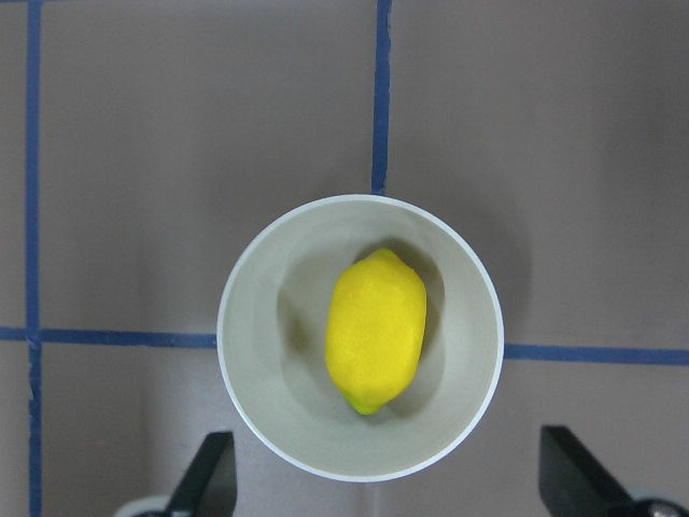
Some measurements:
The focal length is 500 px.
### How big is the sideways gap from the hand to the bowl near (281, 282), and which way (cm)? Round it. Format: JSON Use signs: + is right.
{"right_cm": -5}

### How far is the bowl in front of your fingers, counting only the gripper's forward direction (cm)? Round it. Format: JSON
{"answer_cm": 15}

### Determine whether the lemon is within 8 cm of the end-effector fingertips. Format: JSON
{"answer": false}

